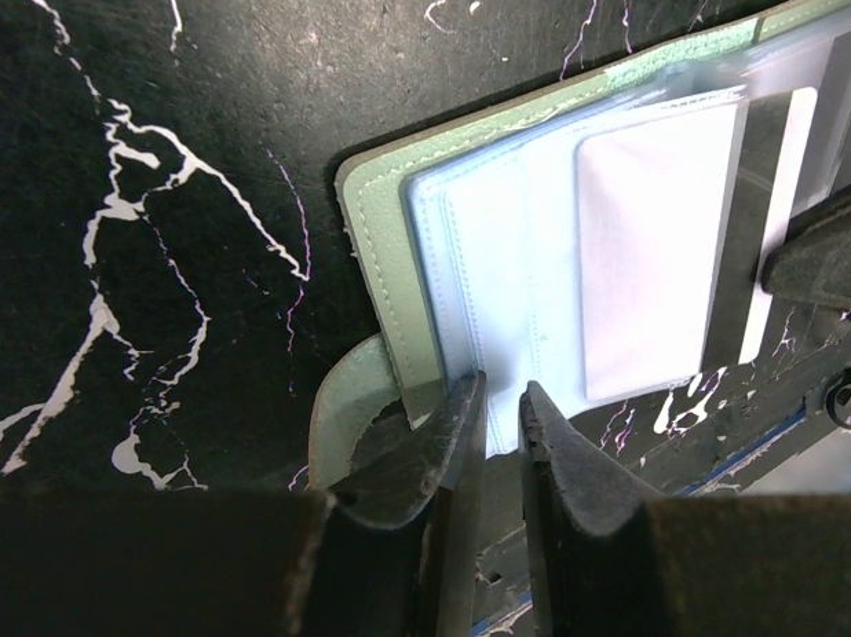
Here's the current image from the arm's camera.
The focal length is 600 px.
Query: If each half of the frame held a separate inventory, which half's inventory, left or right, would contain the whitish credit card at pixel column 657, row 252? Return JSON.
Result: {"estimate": "right"}
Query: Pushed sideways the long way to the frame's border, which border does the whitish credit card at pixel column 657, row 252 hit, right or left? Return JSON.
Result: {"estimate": "left"}
